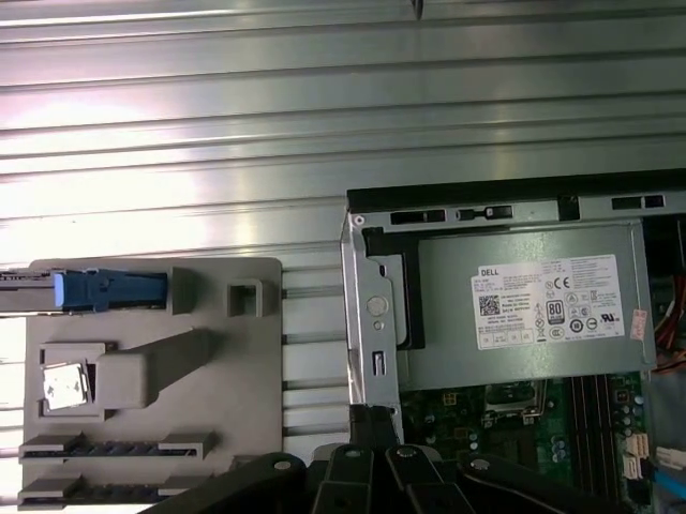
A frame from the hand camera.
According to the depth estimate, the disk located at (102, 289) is 9.4 inches from the camera.
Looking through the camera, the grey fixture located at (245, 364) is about 14.3 inches away.
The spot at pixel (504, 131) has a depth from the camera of 15.1 inches.
